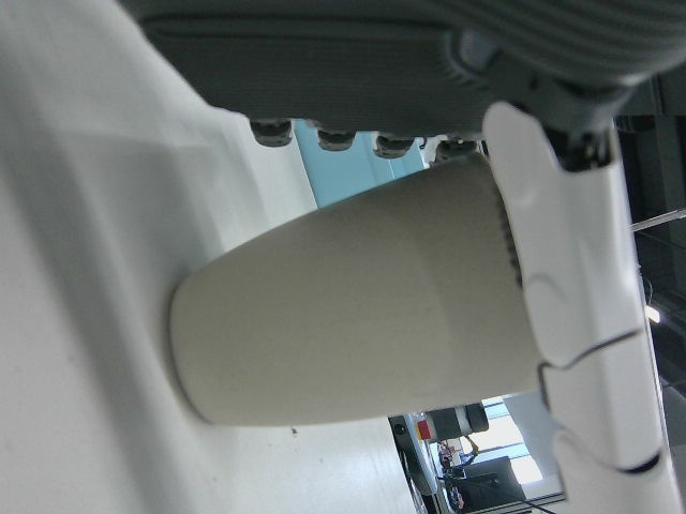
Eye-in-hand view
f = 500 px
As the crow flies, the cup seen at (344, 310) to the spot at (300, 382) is 1.0 inches.
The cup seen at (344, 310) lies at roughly 4.8 inches from the camera.
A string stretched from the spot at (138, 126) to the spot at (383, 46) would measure 5.0 inches.
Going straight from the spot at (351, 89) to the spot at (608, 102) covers 1.6 inches.
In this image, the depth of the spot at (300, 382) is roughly 5.1 inches.
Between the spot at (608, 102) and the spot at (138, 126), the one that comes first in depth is the spot at (608, 102).
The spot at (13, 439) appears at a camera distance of 3.6 inches.
